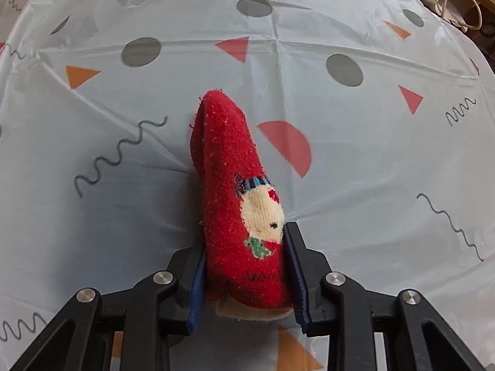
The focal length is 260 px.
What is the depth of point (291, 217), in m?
0.130
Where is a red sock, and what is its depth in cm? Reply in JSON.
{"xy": [237, 199], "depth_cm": 9.9}
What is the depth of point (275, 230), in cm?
9.8
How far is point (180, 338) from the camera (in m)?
0.099
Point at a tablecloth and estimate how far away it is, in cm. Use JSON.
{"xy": [86, 119], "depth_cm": 14.0}
